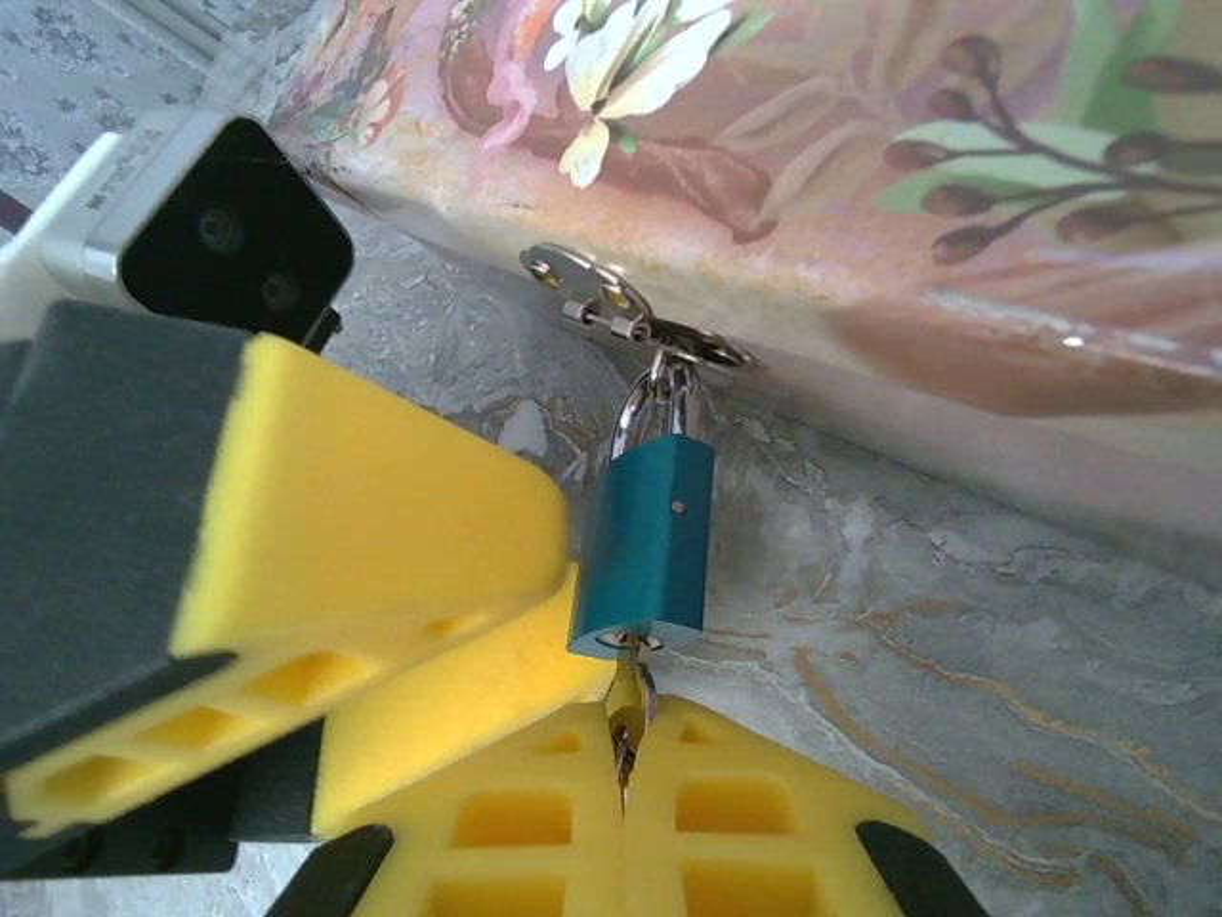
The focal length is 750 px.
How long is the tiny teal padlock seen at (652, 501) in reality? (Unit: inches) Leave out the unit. 1.5
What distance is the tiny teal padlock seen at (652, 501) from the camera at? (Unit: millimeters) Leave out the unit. 91
